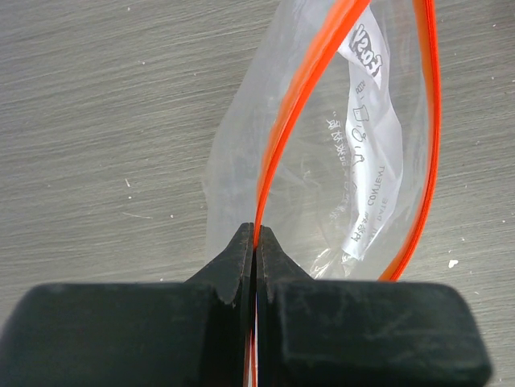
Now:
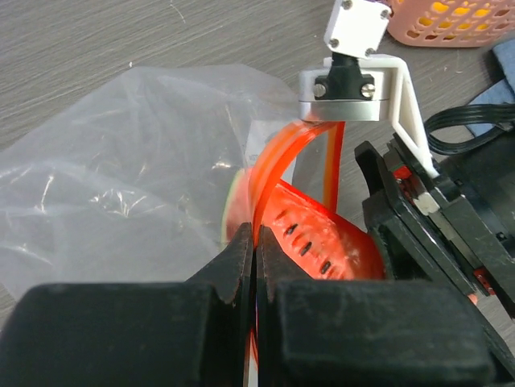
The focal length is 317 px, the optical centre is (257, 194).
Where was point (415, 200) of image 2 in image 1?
out of view
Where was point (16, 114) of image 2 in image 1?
[187, 42]
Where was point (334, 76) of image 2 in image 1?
moved
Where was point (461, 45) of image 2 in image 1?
out of view
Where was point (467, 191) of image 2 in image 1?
out of view
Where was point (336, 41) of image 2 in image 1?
moved
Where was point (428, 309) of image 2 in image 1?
on the gripper
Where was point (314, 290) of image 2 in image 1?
on the gripper
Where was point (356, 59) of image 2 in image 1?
moved
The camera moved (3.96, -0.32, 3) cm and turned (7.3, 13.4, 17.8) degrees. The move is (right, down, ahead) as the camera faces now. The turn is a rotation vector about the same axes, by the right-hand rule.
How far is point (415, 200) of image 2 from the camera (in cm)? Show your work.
In image 1: out of view, so can't triangulate
Depth by eye ≈ 12.7 cm
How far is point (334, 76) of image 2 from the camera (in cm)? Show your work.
In image 1: it moved, so can't triangulate
Depth by eye ≈ 12.5 cm
